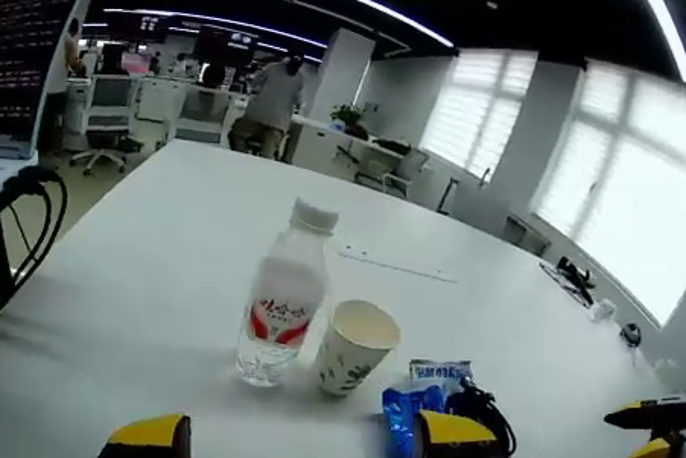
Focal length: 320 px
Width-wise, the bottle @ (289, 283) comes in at 2 inches.
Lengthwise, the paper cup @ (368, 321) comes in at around 4 inches.
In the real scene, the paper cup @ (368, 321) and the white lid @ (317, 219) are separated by 5 inches, point to point.
